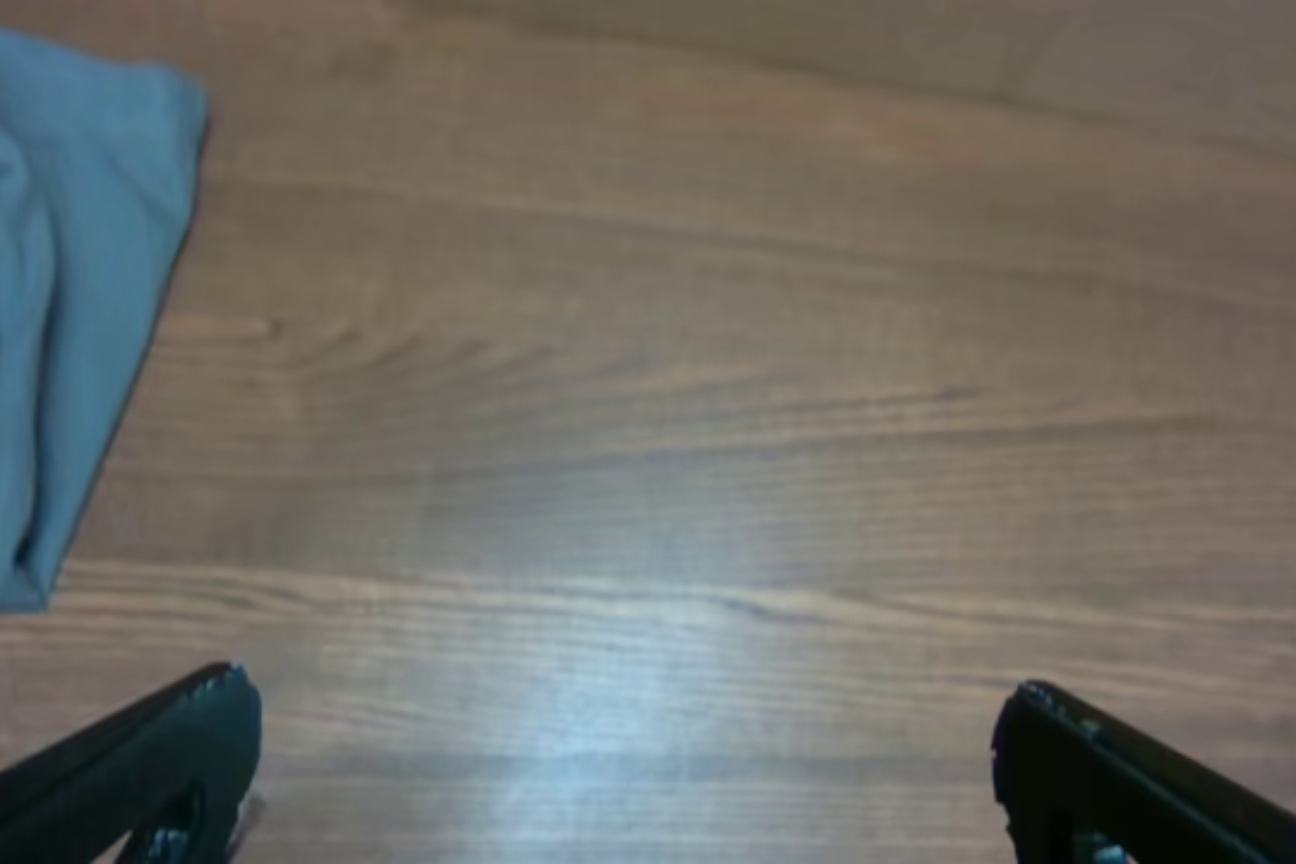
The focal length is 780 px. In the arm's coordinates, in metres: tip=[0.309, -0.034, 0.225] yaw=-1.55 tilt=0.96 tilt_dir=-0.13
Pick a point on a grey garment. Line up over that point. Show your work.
Grey garment: pixel (63, 130)
Spot straight below the gripper: (500, 803)
Gap right in the image: about -0.228 m
Gap up in the image: about 0.277 m
Image right, in the arm's axes = (cos(yaw), sin(yaw)) = (cos(-1.55), sin(-1.55)) = (0.021, -1.000)
Image up, in the arm's axes = (-sin(yaw), cos(yaw)) = (1.000, 0.021)
Move = gap right * image right + gap up * image up = -0.228 * (0.021, -1.000) + 0.277 * (1.000, 0.021) = (0.272, 0.234) m
New position = tip + move = (0.309, -0.034) + (0.272, 0.234) = (0.581, 0.200) m
Length of the move = sqrt(0.272^2 + 0.234^2) = 0.359 m
Lined up already (within 0.02 m)? 0.359 >= 0.02, so no
